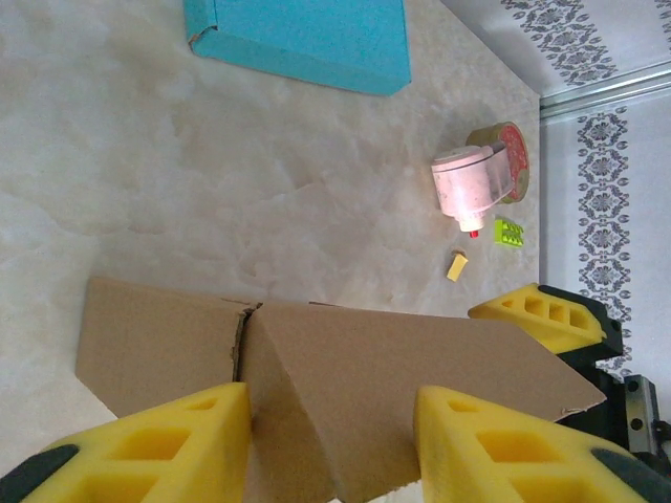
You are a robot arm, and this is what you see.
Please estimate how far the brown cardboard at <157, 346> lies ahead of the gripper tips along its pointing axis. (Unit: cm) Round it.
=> 4 cm or so.
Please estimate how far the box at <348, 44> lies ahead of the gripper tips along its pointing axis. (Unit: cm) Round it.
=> 28 cm or so.
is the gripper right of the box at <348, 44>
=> no
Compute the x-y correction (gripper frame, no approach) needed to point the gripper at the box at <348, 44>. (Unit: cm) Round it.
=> The gripper should go 1 cm right and 8 cm up.
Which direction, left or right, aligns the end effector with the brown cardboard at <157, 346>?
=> Left, that's it.
